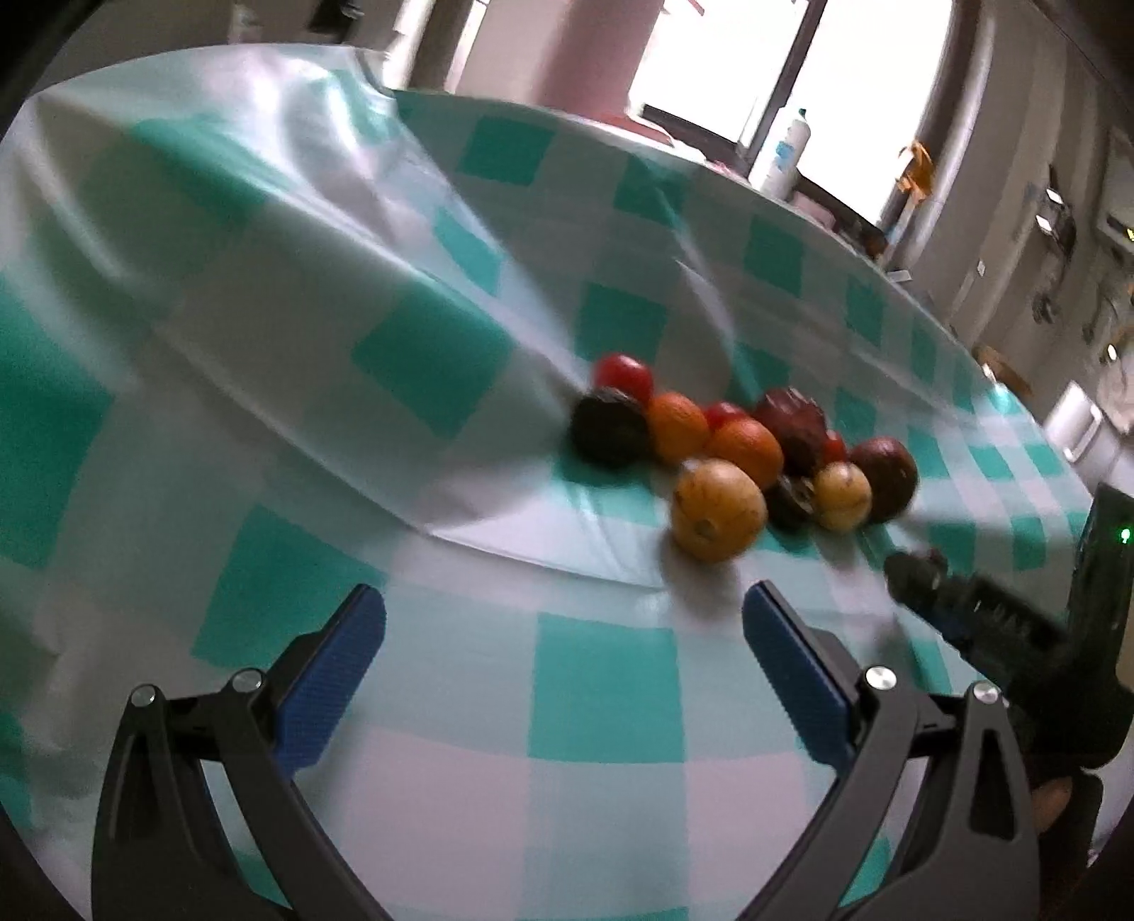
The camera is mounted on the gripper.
is the yellow fruit seen at x=718, y=513 over 9.9 centimeters wide No.
What's the z-distance of the dark fruit seen at x=887, y=465 from the camera? Round it. About 24 centimeters.
